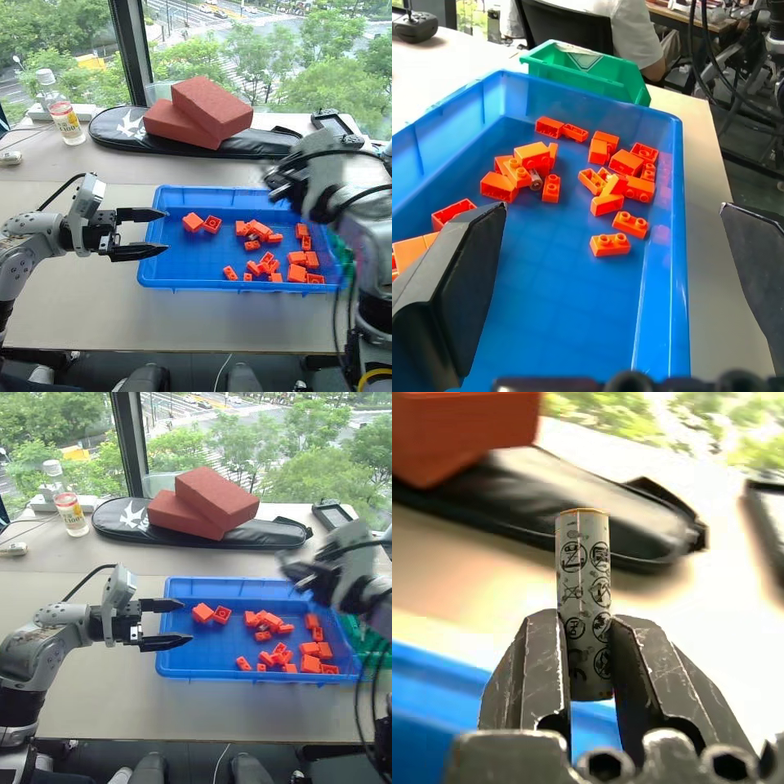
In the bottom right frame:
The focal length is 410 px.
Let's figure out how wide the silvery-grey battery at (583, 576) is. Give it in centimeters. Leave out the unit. 1.3
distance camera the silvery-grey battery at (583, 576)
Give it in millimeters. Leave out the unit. 99
